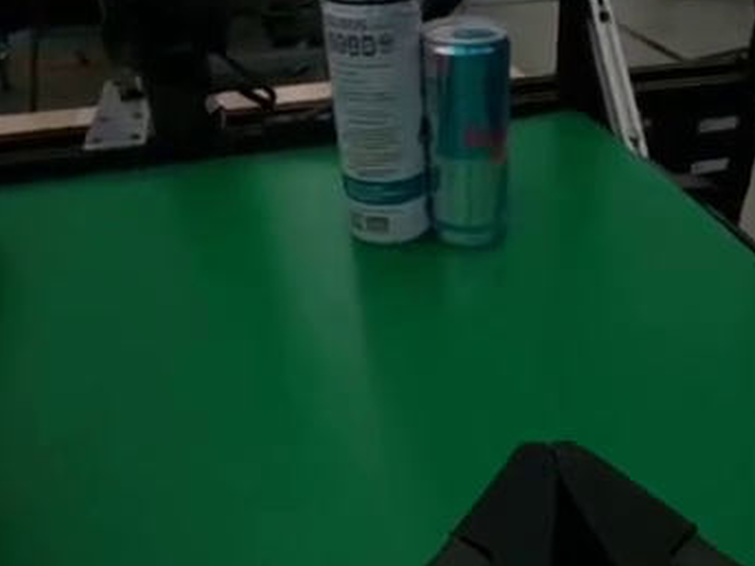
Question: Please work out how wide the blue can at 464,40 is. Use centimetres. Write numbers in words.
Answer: Five centimetres.

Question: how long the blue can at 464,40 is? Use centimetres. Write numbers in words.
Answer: Fourteen centimetres.

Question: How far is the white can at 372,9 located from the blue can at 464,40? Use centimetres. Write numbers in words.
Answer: Five centimetres.

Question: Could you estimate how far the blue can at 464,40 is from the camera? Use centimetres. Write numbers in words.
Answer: Forty centimetres.

